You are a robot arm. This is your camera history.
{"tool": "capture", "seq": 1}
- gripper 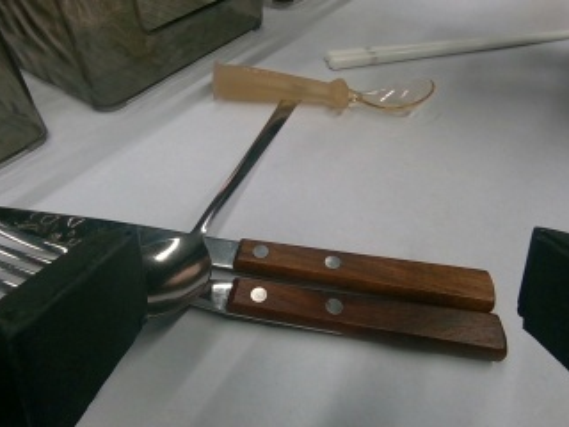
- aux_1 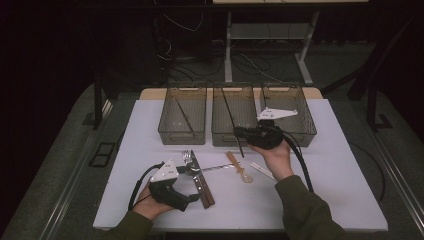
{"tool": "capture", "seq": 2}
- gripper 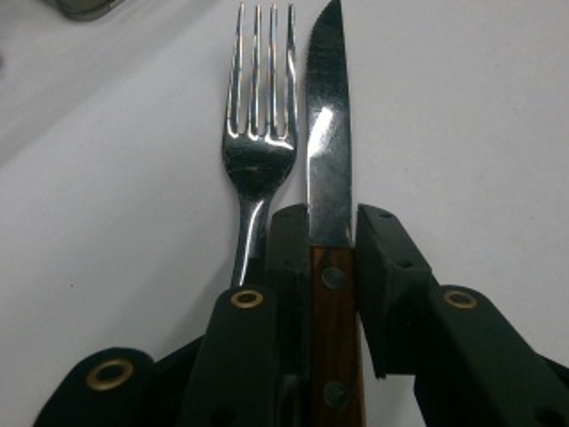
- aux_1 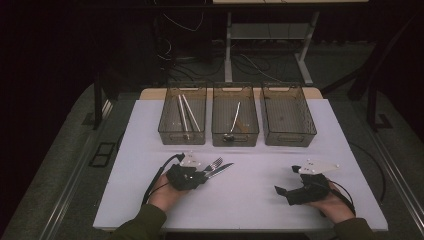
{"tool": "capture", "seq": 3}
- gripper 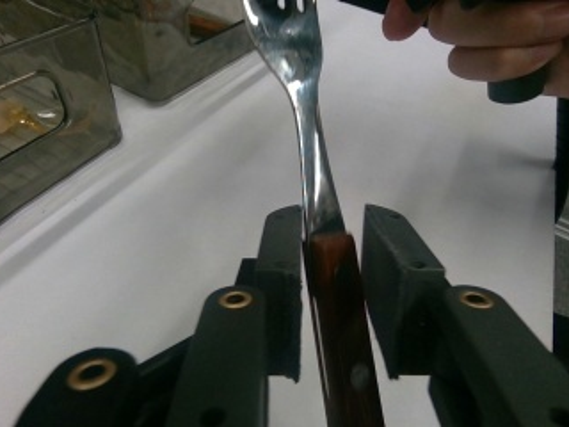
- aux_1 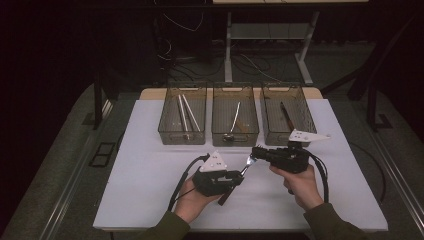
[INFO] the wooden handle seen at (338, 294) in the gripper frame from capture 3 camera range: 0.085 metres
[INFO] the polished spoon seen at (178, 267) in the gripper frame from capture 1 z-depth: 0.128 metres
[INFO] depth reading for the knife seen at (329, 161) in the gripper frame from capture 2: 0.107 metres
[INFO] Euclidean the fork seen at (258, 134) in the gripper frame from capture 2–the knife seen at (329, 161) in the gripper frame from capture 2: 0.031 metres
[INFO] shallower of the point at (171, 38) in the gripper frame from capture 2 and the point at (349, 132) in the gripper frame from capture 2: The point at (349, 132) in the gripper frame from capture 2
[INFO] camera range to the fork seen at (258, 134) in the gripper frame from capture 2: 0.128 metres
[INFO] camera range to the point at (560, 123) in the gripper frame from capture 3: 0.318 metres
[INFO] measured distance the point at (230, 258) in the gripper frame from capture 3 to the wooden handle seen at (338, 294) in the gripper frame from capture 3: 0.118 metres
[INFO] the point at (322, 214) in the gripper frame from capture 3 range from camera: 0.097 metres
